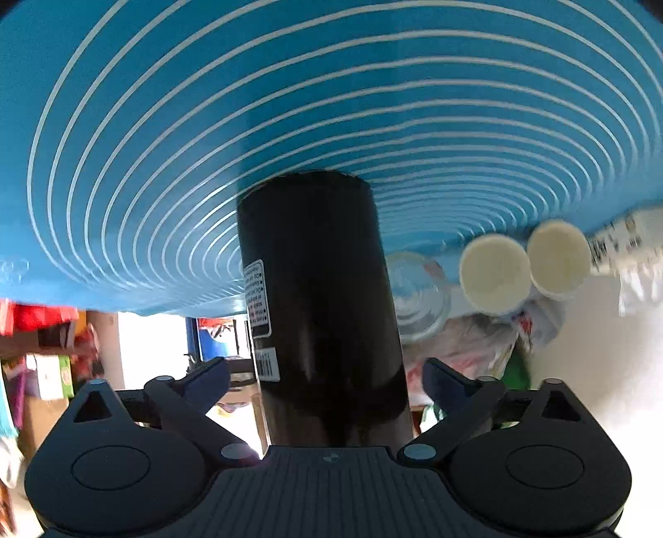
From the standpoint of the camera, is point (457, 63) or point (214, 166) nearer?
point (457, 63)

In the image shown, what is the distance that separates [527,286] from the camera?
0.725ft

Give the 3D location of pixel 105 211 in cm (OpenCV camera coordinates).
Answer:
(-11.3, -3.9, 12.0)

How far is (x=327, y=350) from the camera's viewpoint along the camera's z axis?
0.12 metres

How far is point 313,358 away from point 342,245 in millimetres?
47

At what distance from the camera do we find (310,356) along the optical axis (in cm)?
11.9

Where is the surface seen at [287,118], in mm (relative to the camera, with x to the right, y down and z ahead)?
(-16, -59, 95)

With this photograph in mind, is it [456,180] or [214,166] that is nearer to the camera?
[214,166]

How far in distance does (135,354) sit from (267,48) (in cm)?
190.3

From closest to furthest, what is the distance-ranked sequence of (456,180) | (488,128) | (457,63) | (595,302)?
(457,63)
(488,128)
(456,180)
(595,302)

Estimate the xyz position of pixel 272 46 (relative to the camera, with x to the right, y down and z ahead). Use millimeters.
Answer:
(-16, -65, 63)

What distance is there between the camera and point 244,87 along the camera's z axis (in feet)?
0.25

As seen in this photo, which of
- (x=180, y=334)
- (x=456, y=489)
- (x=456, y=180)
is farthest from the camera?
(x=180, y=334)

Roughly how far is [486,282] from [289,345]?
18.7 cm

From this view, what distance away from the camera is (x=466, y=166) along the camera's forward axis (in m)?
0.14

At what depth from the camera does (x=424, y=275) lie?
0.882 feet

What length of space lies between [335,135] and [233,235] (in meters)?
0.10

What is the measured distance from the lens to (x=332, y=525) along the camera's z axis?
38mm

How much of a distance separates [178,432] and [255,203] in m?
0.10

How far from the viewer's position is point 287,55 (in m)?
0.07

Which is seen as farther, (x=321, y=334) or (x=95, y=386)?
(x=321, y=334)

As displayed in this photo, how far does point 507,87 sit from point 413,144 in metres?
0.05

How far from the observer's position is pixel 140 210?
0.13m
